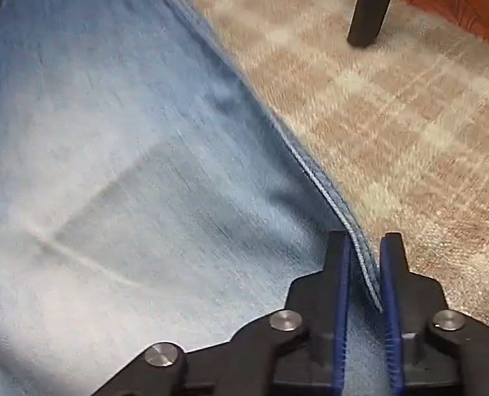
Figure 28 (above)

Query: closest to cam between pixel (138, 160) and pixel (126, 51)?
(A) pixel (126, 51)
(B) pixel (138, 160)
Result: (B) pixel (138, 160)
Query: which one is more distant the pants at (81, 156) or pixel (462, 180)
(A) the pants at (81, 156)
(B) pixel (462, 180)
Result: (A) the pants at (81, 156)
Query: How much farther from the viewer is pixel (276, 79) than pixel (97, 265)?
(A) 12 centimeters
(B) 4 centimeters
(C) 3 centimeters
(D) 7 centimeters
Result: (B) 4 centimeters
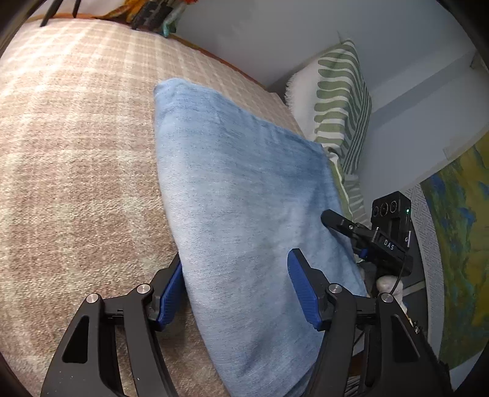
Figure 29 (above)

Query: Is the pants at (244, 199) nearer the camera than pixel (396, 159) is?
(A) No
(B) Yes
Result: (B) Yes
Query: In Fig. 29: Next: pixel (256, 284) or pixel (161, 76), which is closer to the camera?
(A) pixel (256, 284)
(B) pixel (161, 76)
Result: (A) pixel (256, 284)
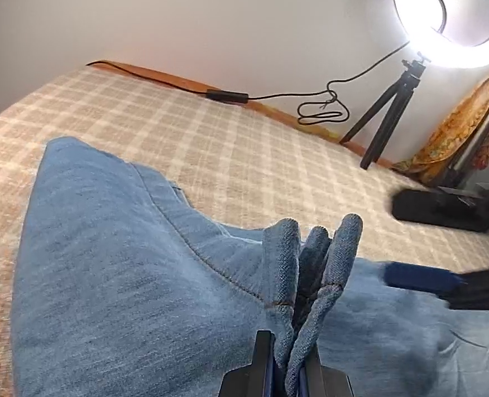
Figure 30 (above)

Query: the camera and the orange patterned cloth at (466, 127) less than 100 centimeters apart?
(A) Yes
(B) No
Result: (A) Yes
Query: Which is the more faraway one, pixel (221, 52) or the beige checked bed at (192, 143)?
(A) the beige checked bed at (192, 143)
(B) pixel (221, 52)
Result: (B) pixel (221, 52)
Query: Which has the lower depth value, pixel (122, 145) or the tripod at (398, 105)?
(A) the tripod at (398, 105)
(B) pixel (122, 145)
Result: (B) pixel (122, 145)
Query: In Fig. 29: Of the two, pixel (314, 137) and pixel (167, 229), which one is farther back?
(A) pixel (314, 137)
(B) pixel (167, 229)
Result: (A) pixel (314, 137)
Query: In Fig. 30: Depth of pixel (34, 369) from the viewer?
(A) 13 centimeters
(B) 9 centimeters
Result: (A) 13 centimeters
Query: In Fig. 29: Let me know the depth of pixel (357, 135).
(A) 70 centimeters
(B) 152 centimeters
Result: (A) 70 centimeters
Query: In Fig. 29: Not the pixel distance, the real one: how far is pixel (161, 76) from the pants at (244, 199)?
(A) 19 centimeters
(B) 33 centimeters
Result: (A) 19 centimeters
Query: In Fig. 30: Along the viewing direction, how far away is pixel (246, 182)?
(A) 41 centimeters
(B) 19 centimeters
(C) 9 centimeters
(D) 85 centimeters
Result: (A) 41 centimeters
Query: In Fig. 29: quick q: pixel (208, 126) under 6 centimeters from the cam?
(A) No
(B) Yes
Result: (A) No
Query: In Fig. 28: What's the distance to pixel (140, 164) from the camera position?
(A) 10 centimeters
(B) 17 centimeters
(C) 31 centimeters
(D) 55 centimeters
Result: (B) 17 centimeters
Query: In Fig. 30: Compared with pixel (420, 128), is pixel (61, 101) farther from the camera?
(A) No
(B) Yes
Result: (A) No
